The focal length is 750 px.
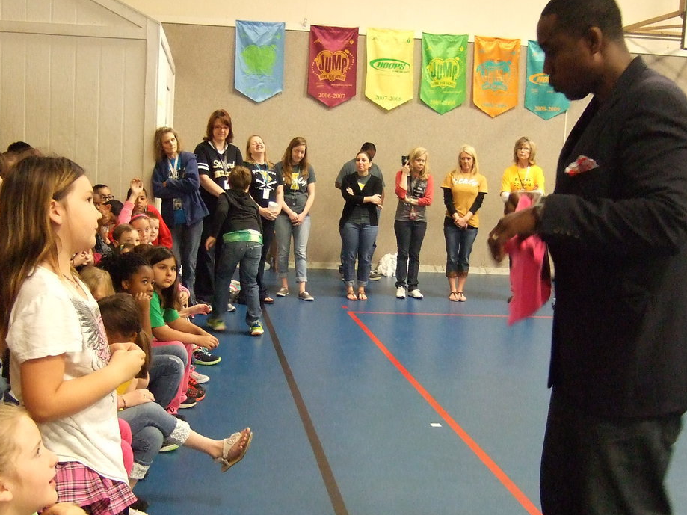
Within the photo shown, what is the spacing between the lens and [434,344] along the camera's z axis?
18.4 feet

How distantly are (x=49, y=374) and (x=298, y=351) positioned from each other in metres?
3.62

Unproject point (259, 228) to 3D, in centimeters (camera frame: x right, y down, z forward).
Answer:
(-65, -23, 584)

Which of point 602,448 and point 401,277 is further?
point 401,277

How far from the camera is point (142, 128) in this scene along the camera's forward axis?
6499 millimetres

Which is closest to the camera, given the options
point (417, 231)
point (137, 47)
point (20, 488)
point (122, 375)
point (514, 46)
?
point (20, 488)

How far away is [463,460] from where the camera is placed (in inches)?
132

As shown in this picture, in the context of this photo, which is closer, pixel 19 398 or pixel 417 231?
pixel 19 398

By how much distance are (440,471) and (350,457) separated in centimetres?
40

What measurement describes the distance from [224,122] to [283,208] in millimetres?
1011

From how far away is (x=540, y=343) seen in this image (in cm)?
585

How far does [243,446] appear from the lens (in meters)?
2.72

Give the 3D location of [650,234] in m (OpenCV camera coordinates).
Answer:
(0.57, -0.04, 1.42)

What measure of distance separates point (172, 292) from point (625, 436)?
2.71m

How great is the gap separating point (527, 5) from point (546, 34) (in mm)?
8839

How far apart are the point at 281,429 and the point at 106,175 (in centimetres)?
373

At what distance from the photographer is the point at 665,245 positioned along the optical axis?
4.68ft

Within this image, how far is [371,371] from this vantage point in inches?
187

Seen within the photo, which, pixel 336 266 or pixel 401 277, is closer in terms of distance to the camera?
pixel 401 277

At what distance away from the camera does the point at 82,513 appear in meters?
1.50

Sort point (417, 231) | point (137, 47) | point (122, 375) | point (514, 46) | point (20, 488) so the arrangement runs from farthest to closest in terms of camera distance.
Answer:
1. point (514, 46)
2. point (417, 231)
3. point (137, 47)
4. point (122, 375)
5. point (20, 488)

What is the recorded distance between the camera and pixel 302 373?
15.2ft

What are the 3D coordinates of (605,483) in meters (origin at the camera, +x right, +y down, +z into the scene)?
(0.53, 0.46, 1.52)
